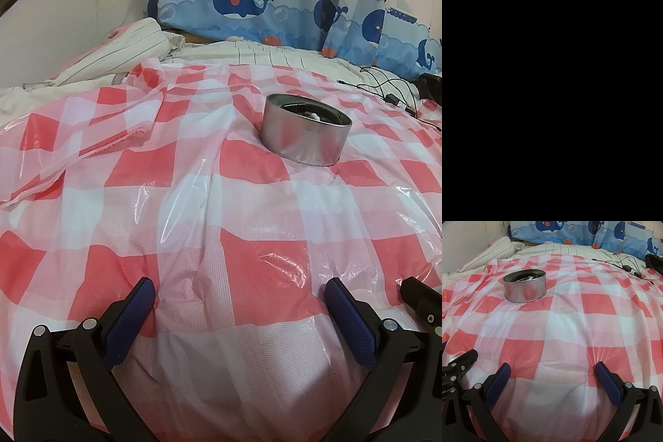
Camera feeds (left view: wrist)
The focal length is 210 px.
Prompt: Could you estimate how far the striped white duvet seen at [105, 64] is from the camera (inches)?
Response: I'd estimate 15.4 in.

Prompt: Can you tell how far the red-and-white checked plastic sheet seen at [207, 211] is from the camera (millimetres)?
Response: Close to 136 mm.

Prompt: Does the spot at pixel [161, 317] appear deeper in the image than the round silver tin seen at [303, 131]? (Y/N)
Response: N

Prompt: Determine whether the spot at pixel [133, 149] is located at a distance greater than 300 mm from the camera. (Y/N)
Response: N

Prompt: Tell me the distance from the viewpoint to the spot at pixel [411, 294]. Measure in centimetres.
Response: 8.7 cm from the camera.

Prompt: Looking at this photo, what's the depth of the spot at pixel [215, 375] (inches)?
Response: I'd say 3.0 in.

